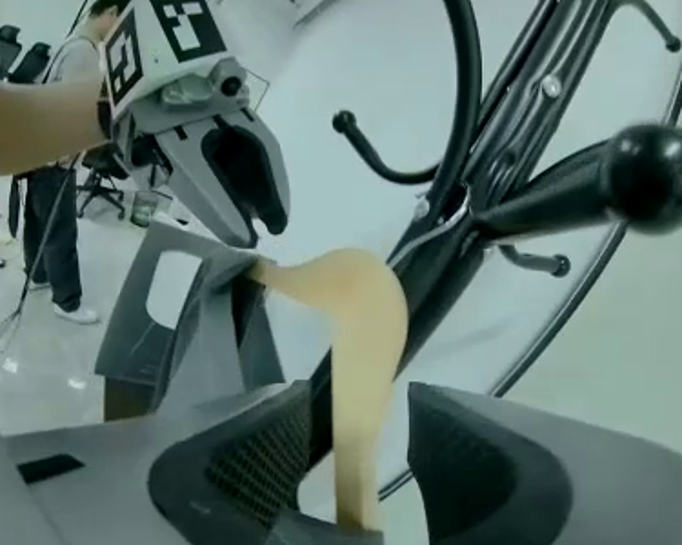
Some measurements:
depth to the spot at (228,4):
219.8 centimetres
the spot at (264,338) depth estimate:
90.6 centimetres
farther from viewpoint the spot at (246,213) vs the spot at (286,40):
the spot at (286,40)
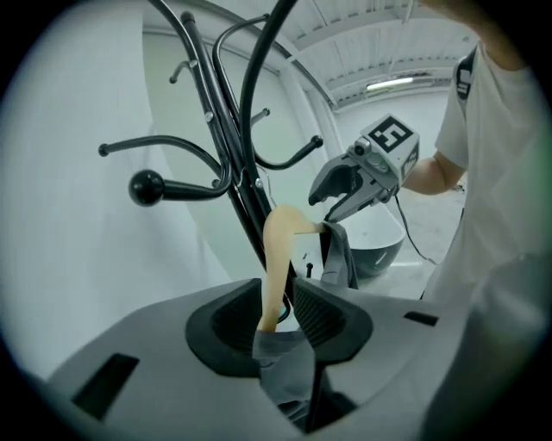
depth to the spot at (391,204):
218.0 centimetres
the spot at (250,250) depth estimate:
70.6 centimetres
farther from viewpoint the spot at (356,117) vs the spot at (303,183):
the spot at (356,117)
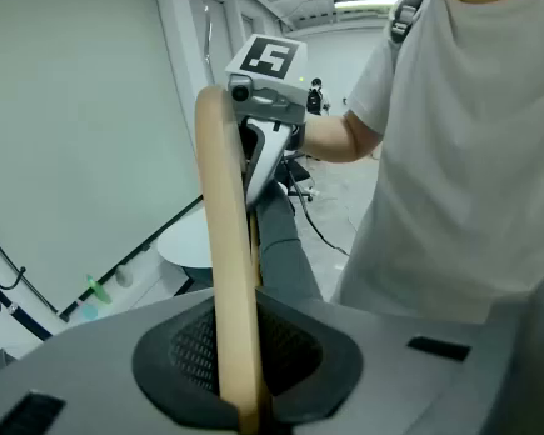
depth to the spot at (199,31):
122.5 centimetres
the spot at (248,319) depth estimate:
7.7 centimetres
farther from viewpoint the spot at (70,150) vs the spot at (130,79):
the spot at (130,79)
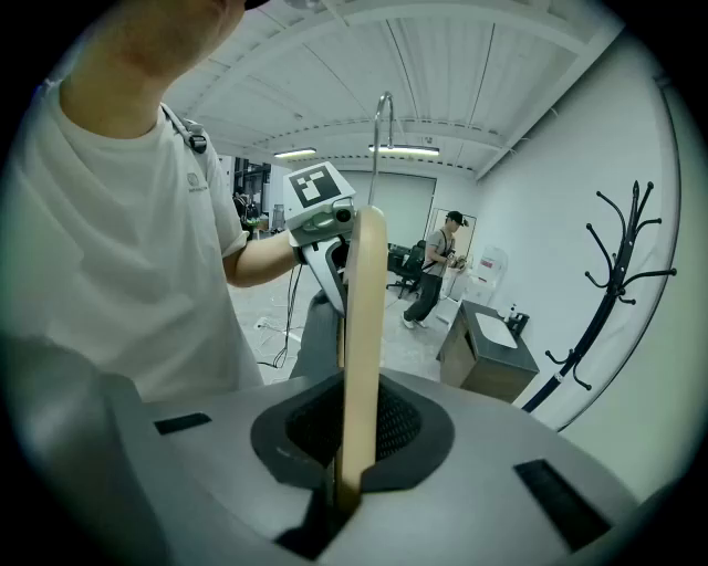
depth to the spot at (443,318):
236.3 centimetres
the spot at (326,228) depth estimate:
20.5 centimetres
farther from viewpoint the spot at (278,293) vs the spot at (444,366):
the spot at (278,293)
